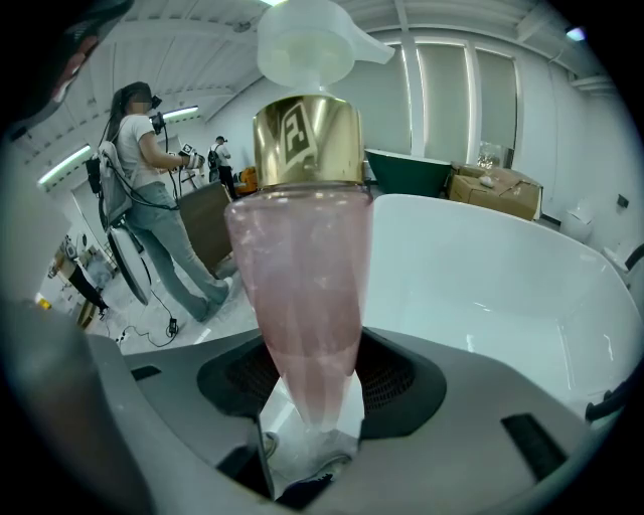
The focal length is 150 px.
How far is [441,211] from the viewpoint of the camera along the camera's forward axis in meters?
0.47

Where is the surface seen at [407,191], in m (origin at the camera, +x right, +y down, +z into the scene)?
(1.190, -0.876, 1.892)

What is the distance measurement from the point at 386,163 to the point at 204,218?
2.08 meters

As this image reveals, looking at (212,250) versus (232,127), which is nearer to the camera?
(212,250)

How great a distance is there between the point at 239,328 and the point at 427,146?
3.29 m

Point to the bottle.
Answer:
(303, 291)

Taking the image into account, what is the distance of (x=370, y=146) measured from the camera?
7.655ft

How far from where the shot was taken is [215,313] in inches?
34.94

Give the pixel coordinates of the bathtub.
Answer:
(482,262)

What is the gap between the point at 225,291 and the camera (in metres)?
0.98

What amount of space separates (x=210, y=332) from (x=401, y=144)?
11.176 feet

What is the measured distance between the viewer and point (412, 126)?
1.76 metres

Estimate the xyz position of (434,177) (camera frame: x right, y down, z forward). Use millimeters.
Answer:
(1476, -1009, 1616)

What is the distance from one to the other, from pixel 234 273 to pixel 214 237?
0.36 metres

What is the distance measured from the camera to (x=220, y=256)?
41.45 inches

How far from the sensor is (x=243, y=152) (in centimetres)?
340.6

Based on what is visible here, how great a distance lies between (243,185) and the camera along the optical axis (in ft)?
10.58

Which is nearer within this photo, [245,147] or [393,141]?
[393,141]

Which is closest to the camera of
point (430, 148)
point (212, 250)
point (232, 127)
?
point (212, 250)
